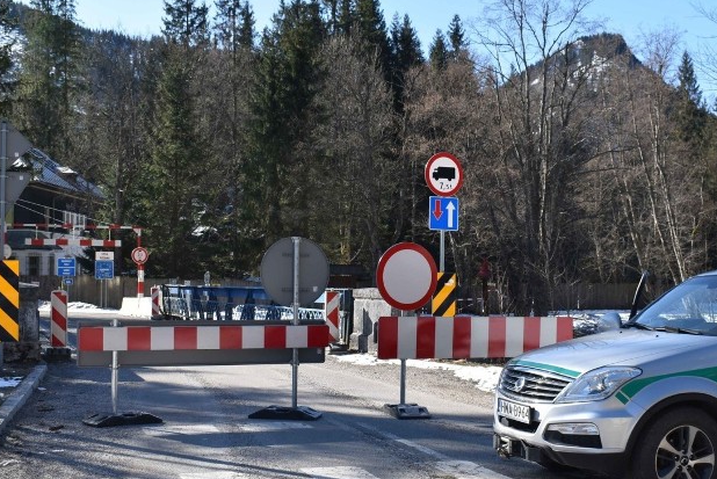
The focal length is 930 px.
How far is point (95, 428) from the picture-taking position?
9804mm

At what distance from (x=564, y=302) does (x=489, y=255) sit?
1473 centimetres

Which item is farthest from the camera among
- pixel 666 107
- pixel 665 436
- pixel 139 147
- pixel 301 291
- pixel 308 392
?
pixel 139 147

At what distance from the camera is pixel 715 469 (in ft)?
21.1

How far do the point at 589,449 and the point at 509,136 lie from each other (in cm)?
2055

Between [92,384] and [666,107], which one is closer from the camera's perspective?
[92,384]

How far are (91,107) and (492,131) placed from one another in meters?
42.4

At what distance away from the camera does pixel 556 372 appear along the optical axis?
6.72 meters

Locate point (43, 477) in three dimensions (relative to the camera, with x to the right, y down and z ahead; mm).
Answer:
(-2551, 1927, 7551)

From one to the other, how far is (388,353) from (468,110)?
25707 millimetres

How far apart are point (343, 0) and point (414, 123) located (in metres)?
21.4

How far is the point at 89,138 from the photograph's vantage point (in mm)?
64766

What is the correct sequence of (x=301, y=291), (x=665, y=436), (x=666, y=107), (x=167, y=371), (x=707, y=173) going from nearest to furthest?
(x=665, y=436), (x=301, y=291), (x=167, y=371), (x=666, y=107), (x=707, y=173)

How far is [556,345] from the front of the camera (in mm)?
7572

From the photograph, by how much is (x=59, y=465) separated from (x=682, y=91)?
41.3 meters

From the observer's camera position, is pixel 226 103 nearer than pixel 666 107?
No

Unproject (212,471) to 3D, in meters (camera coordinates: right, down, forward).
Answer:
(-1.21, 1.93, 7.70)

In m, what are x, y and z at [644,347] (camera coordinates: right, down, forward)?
(2.10, 0.79, 6.74)

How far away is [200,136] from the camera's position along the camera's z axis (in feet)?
180

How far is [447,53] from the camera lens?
202ft

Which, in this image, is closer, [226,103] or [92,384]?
[92,384]

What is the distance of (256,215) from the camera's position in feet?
171

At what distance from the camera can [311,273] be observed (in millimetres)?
10522
